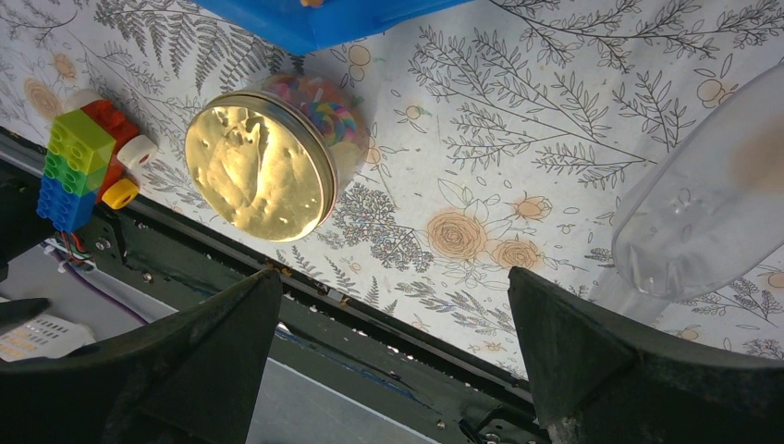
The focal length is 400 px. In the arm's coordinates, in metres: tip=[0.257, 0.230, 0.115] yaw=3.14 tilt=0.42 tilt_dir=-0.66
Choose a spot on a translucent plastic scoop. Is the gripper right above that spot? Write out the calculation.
Translucent plastic scoop: pixel (701, 212)
Going straight down, the gripper lands at: (459, 151)
Gap right in the image ~ 0.131 m
Gap up in the image ~ -0.016 m
Image right, in the arm's axes = (cos(yaw), sin(yaw)) = (cos(3.14), sin(3.14)) = (-1.000, 0.002)
Image up, in the arm's axes = (-sin(yaw), cos(yaw)) = (-0.002, -1.000)
Move = gap right * image right + gap up * image up = 0.131 * (-1.000, 0.002) + (-0.016) * (-0.002, -1.000) = (-0.131, 0.016) m
Target = tip + move = (0.257, 0.230) + (-0.131, 0.016) = (0.126, 0.246) m
Length of the move = sqrt((-0.131)**2 + 0.016**2) = 0.132 m
Lined up (within 0.02 m)? 0.132 >= 0.02, so no
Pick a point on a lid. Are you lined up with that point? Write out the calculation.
Lid: pixel (257, 159)
Going straight down, the gripper lands at: (459, 151)
Gap right in the image ~ -0.089 m
Gap up in the image ~ 0.013 m
Image right, in the arm's axes = (cos(yaw), sin(yaw)) = (cos(3.14), sin(3.14)) = (-1.000, 0.002)
Image up, in the arm's axes = (-sin(yaw), cos(yaw)) = (-0.002, -1.000)
Move = gap right * image right + gap up * image up = -0.089 * (-1.000, 0.002) + 0.013 * (-0.002, -1.000) = (0.089, -0.013) m
Target = tip + move = (0.257, 0.230) + (0.089, -0.013) = (0.346, 0.217) m
Length of the move = sqrt(0.089**2 + (-0.013)**2) = 0.090 m
Lined up (within 0.02 m)? 0.090 >= 0.02, so no
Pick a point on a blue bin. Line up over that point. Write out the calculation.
Blue bin: pixel (306, 30)
Going straight down, the gripper lands at: (459, 151)
Gap right in the image ~ -0.054 m
Gap up in the image ~ 0.073 m
Image right, in the arm's axes = (cos(yaw), sin(yaw)) = (cos(3.14), sin(3.14)) = (-1.000, 0.002)
Image up, in the arm's axes = (-sin(yaw), cos(yaw)) = (-0.002, -1.000)
Move = gap right * image right + gap up * image up = -0.054 * (-1.000, 0.002) + 0.073 * (-0.002, -1.000) = (0.054, -0.073) m
Target = tip + move = (0.257, 0.230) + (0.054, -0.073) = (0.311, 0.157) m
Length of the move = sqrt(0.054**2 + (-0.073)**2) = 0.091 m
Lined up already (within 0.02 m)? 0.091 >= 0.02, so no
